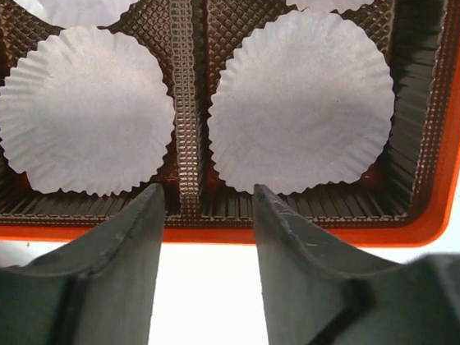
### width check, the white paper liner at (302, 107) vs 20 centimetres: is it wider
no

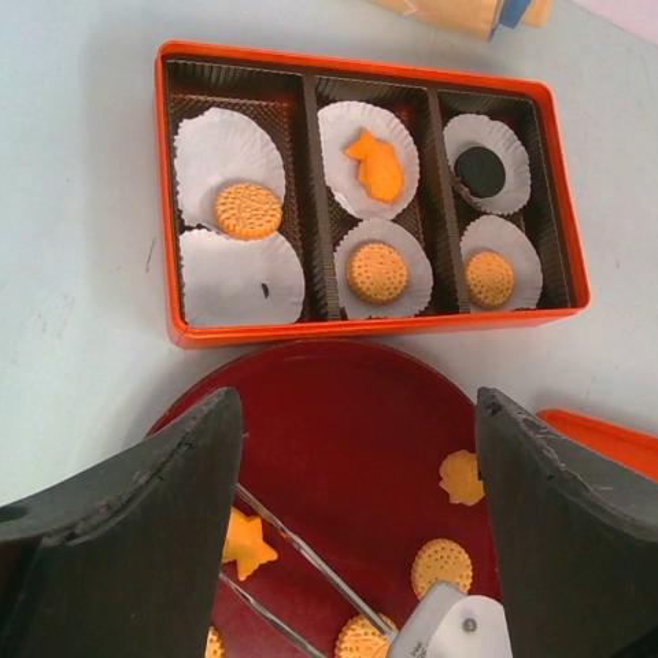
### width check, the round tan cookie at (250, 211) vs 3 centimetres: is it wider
yes

